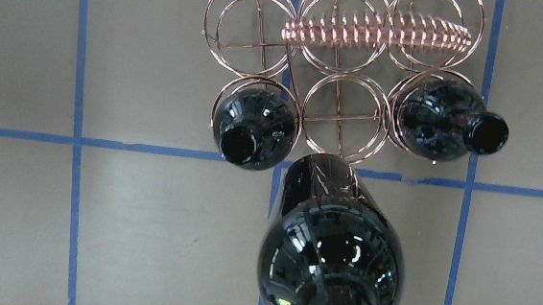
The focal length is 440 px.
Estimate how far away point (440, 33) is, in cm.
21.3
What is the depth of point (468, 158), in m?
0.539
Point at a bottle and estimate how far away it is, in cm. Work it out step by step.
Pixel: (444, 120)
Opposite edges: (444, 80), (457, 157)
Span in the image = √((457 − 444)² + (157 − 80)²) = 78 px
True span ≈ 6.5 cm
Depth = focal length × true span ÷ span in the image = 440 × 6.5 ÷ 78 = 36.7 cm
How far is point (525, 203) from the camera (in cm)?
54.8
